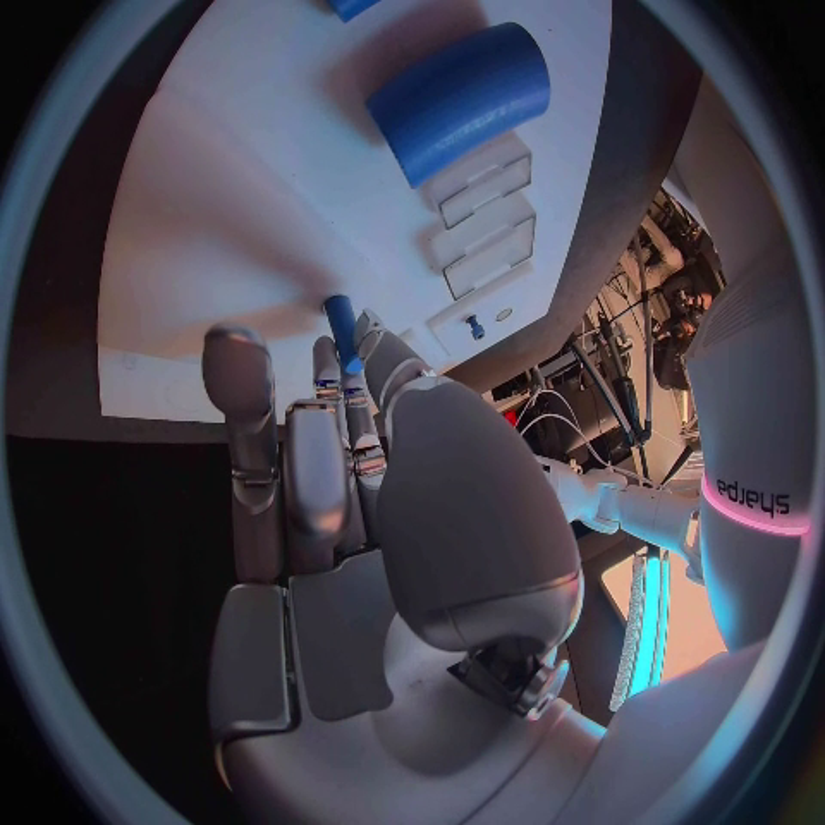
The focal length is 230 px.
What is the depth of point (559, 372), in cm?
129.1
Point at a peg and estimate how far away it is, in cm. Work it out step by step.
Position in the image: (342, 329)
Endpoints: (334, 295), (356, 373)
Span in pixels = sqrt((356 - 334)^2 + (373 - 295)^2) = 81 px
Real span: about 4.4 cm
Depth = focal length * real span / span in pixels = 230 * 4.4 / 81 = 12.5 cm
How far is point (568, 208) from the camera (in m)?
0.133
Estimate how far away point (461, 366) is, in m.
0.395
